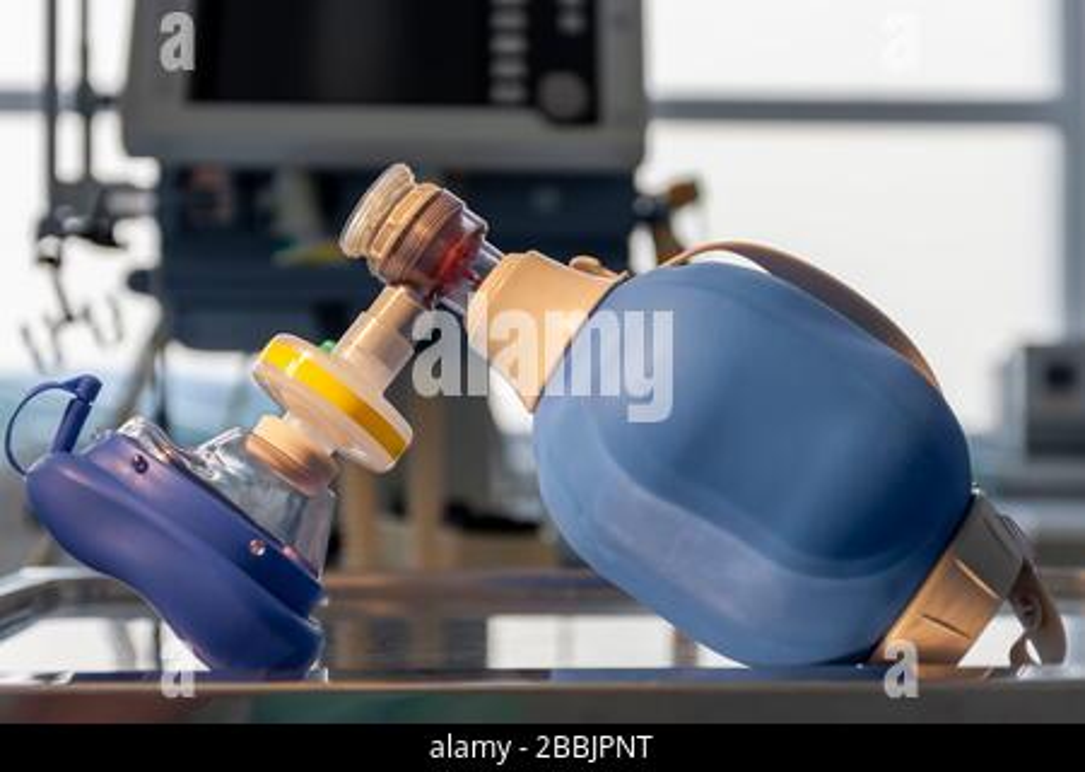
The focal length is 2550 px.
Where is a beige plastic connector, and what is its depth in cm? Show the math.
Pixel: (980, 597)
Edges: (876, 659), (1033, 563)
Apparent size = √((1033 − 876)² + (659 − 563)²) = 184 px
Real size ≈ 6.9 cm
Distance from the camera = focal length × real size ÷ apparent size = 2550 × 6.9 ÷ 184 = 95.6 cm
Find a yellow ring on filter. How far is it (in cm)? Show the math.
Pixel: (333, 394)
Edges: (268, 346), (406, 449)
Apparent size = √((406 − 268)² + (449 − 346)²) = 172 px
Real size ≈ 6.5 cm
Distance from the camera = focal length × real size ÷ apparent size = 2550 × 6.5 ÷ 172 = 96.4 cm
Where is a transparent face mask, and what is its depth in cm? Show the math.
Pixel: (249, 488)
Edges: (136, 418), (329, 536)
Apparent size = √((329 − 136)² + (536 − 418)²) = 226 px
Real size ≈ 8.7 cm
Distance from the camera = focal length × real size ÷ apparent size = 2550 × 8.7 ÷ 226 = 98.2 cm
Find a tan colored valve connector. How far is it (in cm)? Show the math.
Pixel: (536, 317)
Edges: (493, 365), (584, 259)
Apparent size = √((584 − 493)² + (365 − 259)²) = 140 px
Real size ≈ 5.3 cm
Distance from the camera = focal length × real size ÷ apparent size = 2550 × 5.3 ÷ 140 = 96.5 cm
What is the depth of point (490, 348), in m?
0.97
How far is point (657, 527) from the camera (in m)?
0.94
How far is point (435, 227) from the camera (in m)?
0.98
